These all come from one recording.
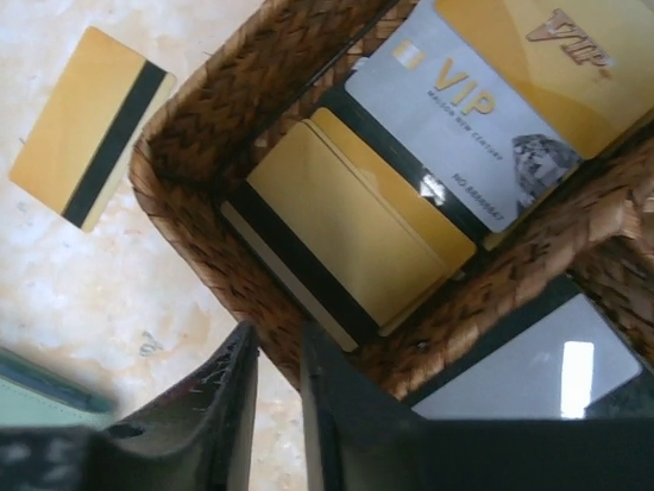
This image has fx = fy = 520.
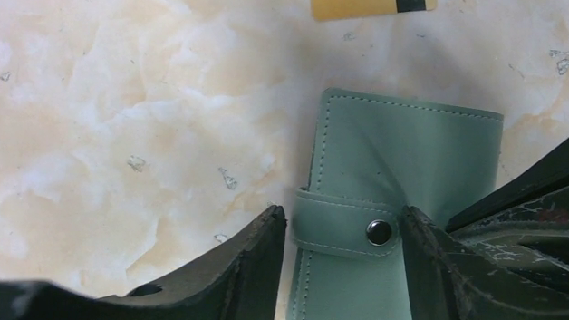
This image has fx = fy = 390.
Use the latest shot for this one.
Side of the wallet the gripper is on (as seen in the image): left
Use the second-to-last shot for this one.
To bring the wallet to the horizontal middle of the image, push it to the right.
